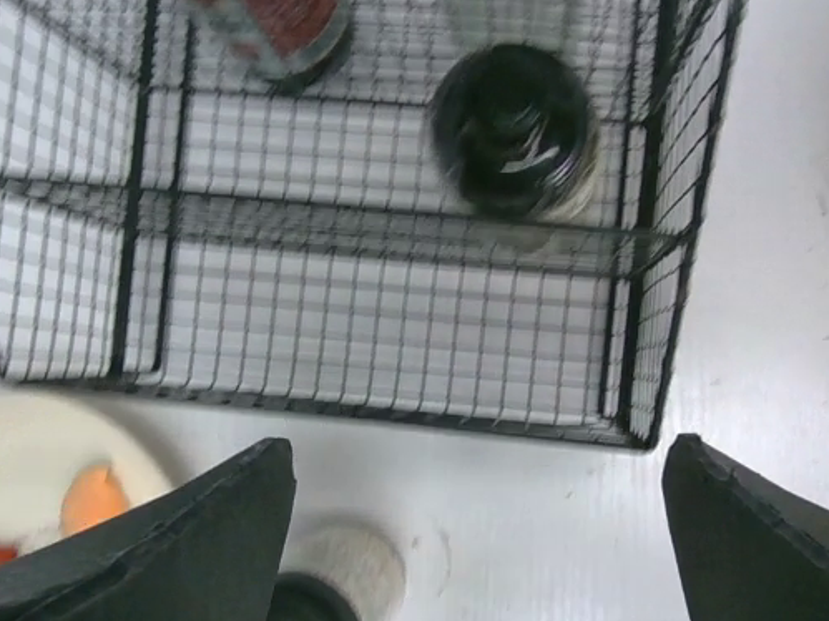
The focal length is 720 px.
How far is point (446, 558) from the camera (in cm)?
38.5
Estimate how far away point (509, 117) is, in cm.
22.8
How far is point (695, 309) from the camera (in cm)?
37.5
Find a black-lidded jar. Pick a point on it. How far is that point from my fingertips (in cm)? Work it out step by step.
Where the fingertips would meet: pixel (478, 451), depth ≈ 14.9 cm
Black-lidded jar: pixel (512, 132), depth ≈ 22.9 cm
Forward = object depth - fingertip depth = 22.9 - 14.9 = 8.0 cm
Right of the fingertips ≈ 1.0 cm
Down from the fingertips ≈ -9.2 cm
Distance = sqrt(forward^2 + right^2 + down^2) = sqrt(8.0^2 + 1.0^2 + (-9.2)^2) = 12.2 cm
